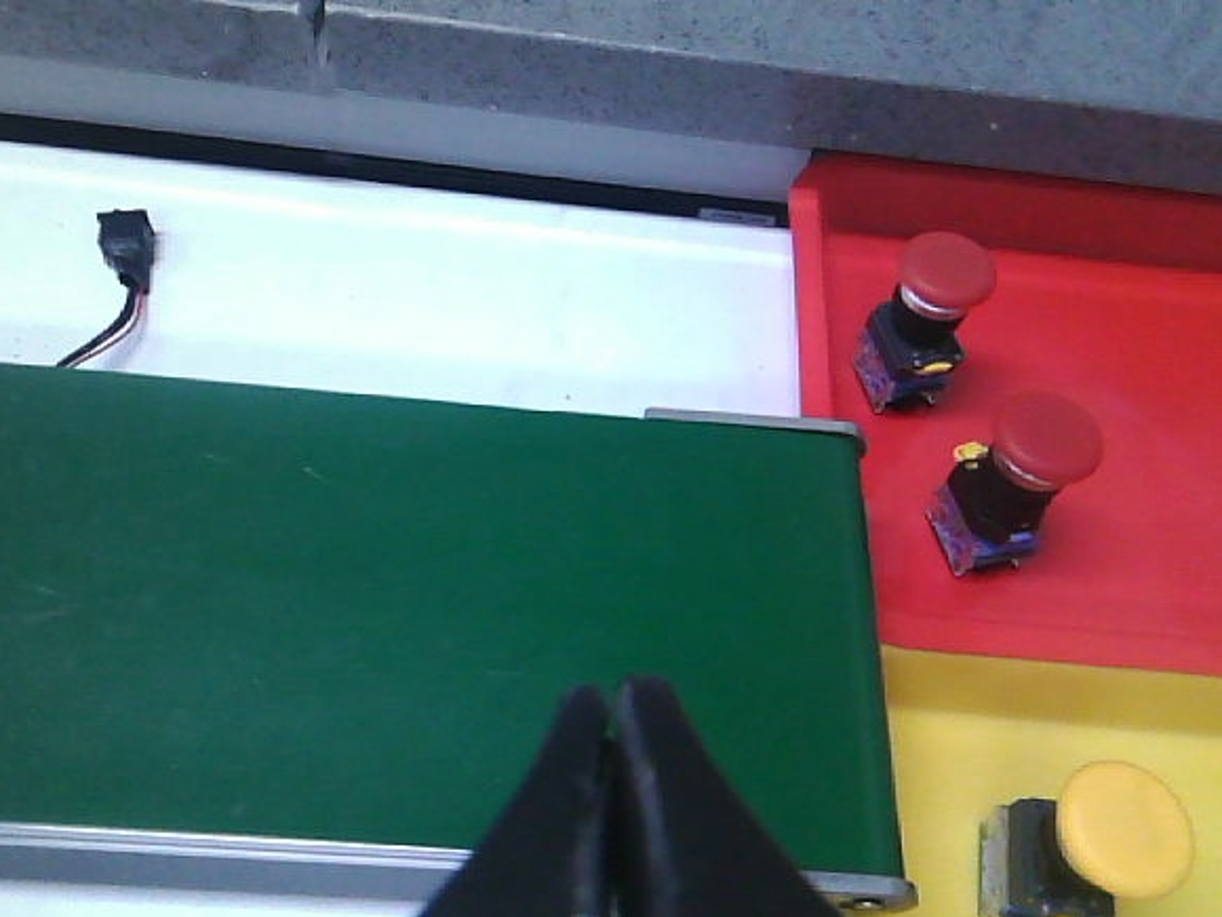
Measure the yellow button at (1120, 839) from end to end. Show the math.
True size: about 3.6 cm
Endpoints: (1098, 886), (1152, 776)
Apparent size = sqrt((1152 - 1098)^2 + (886 - 776)^2) = 123 px
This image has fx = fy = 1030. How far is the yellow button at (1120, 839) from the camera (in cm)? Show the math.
Distance from the camera = focal length * true size / apparent size = 1030 * 3.6 / 123 = 30.1 cm
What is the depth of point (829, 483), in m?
0.352
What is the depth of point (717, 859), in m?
0.078
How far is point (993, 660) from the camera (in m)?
0.364
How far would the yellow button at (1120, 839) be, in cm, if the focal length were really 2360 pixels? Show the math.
Distance from the camera = focal length * true size / apparent size = 2360 * 3.6 / 123 = 69.1 cm
